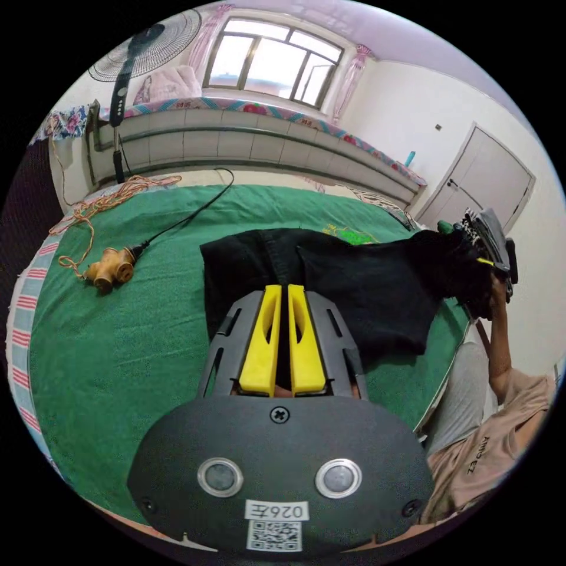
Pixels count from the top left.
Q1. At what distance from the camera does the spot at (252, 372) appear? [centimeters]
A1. The camera is 6.6 centimeters from the spot at (252, 372).

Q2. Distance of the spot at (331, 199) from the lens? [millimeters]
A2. I'd estimate 518 millimeters.

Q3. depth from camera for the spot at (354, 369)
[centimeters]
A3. Somewhere near 6.6 centimeters.

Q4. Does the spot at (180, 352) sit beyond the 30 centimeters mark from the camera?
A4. no

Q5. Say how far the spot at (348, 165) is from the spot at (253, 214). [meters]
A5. approx 1.224 meters

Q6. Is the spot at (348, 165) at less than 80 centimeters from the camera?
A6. no

